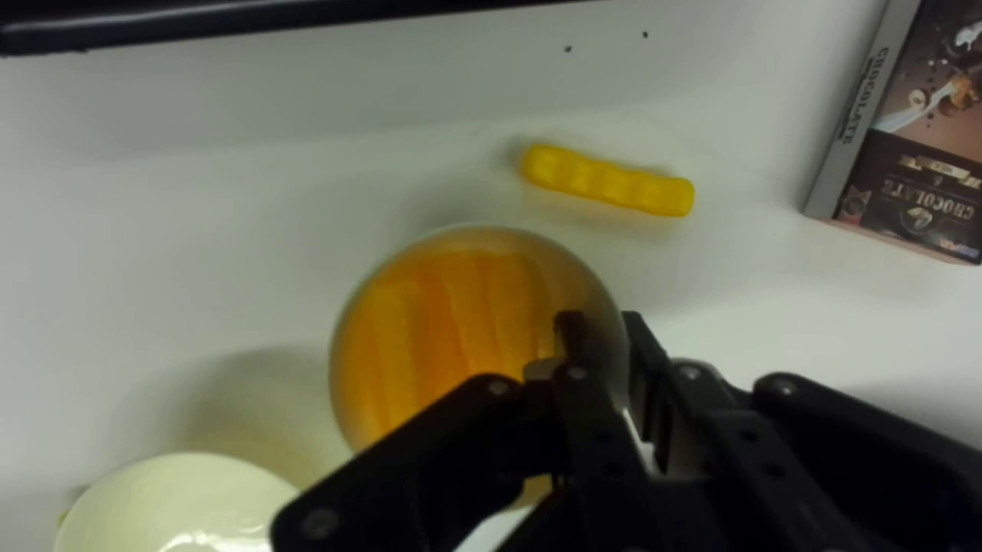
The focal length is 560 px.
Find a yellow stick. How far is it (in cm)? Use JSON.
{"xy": [610, 182], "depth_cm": 16.7}
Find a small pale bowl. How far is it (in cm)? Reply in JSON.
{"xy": [578, 277], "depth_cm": 16.8}
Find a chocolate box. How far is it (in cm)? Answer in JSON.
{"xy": [912, 145], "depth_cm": 15.9}
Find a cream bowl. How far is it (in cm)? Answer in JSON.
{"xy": [176, 502], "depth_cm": 17.0}
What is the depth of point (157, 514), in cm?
17.0
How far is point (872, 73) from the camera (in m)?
0.164
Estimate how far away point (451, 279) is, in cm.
17.0
